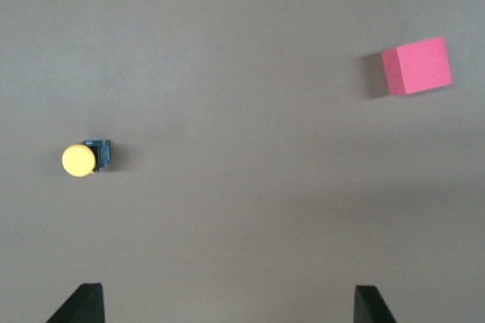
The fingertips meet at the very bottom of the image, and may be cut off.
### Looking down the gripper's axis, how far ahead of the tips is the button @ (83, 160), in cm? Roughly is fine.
Approximately 34 cm.

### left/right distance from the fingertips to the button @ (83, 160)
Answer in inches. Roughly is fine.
8 in left.

